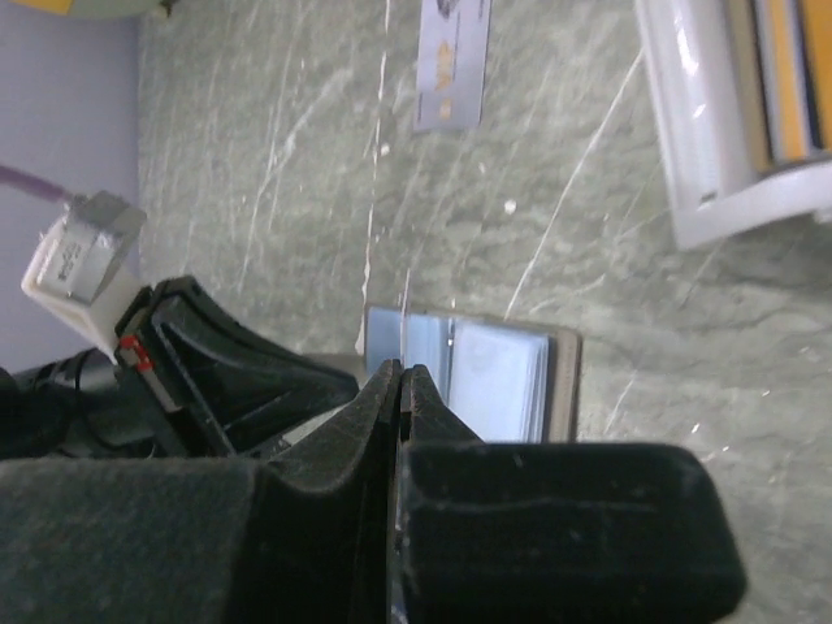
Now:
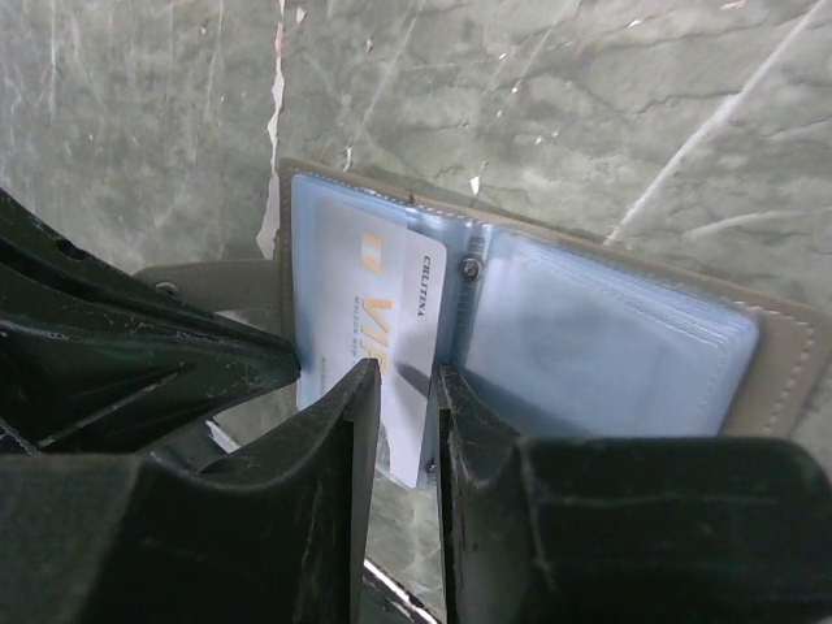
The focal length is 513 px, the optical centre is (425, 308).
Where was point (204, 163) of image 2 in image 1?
[328, 309]
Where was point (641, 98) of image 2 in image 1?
[505, 262]
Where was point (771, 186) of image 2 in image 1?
[550, 289]
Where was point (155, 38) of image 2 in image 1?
[306, 251]
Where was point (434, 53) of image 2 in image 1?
[433, 251]
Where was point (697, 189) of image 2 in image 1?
[528, 293]
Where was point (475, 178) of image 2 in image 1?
[453, 300]
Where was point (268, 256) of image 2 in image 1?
[360, 352]
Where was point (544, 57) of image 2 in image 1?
[472, 250]
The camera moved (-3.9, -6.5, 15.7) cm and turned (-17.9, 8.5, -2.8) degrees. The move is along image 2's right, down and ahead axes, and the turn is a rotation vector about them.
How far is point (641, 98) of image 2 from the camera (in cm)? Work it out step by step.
In image 1: (505, 262)
Lens distortion: small
Corrected for the turn = (505, 262) rotated by (17.9, -8.5, 2.8) degrees = (437, 94)
Shift in x = 437 - 641 = -204 px
Pixels from centre = 437 - 425 = 12 px
Depth = (focal length · move right - pixels from centre · move ahead) / shift = (513 · (-3.9) - 12 · 15.7) / (-204) = (-2000.7 - 188.4) / (-204) = -2189.1 / (-204) = 10.7 cm
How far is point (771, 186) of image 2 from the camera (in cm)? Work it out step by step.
In image 1: (550, 289)
Lens distortion: small
Corrected for the turn = (550, 289) rotated by (17.9, -8.5, 2.8) degrees = (481, 128)
Shift in x = 481 - 771 = -290 px
Pixels from centre = 481 - 425 = 56 px
Depth = (focal length · move right - pixels from centre · move ahead) / shift = (513 · (-3.9) - 56 · 15.7) / (-290) = (-2000.7 - 879.2) / (-290) = -2879.9 / (-290) = 9.9 cm
